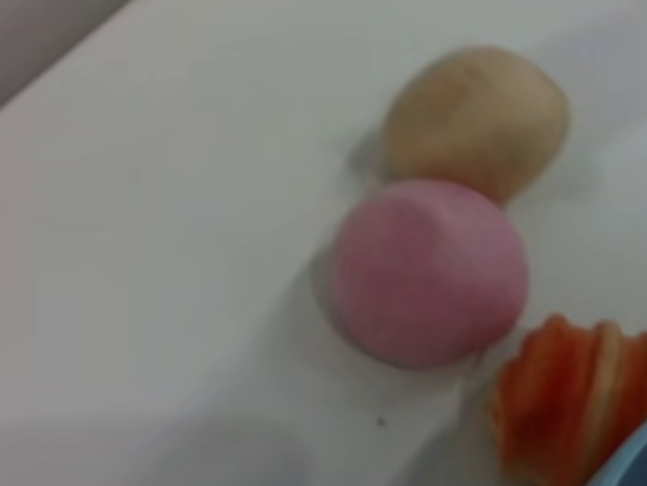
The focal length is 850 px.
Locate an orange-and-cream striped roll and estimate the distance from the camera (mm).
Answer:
[590, 390], 237 mm

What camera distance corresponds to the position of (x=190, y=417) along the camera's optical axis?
0.887 feet

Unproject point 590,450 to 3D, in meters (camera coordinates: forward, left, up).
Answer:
(0.231, -0.071, -0.056)

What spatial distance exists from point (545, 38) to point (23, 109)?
0.215m

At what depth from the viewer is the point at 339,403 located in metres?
0.275

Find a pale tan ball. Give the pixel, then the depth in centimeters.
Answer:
(478,121), 28.7 centimeters

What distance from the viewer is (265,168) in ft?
1.070

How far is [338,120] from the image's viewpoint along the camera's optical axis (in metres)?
0.340

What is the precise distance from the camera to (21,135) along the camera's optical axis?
331mm

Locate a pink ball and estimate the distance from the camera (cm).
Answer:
(429, 273), 25.6 cm

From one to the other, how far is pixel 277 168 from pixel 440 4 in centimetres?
11.3

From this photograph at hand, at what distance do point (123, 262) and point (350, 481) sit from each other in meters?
0.111

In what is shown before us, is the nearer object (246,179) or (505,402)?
(505,402)

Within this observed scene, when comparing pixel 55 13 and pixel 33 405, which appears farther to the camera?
pixel 55 13

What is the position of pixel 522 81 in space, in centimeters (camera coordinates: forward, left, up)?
(29.0, -6.6, 5.4)

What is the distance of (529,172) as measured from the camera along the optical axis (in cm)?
29.1

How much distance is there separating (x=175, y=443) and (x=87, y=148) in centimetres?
12.5

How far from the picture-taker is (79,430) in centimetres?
26.7

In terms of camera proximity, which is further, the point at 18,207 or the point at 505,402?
the point at 18,207

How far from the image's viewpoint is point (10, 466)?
260 millimetres
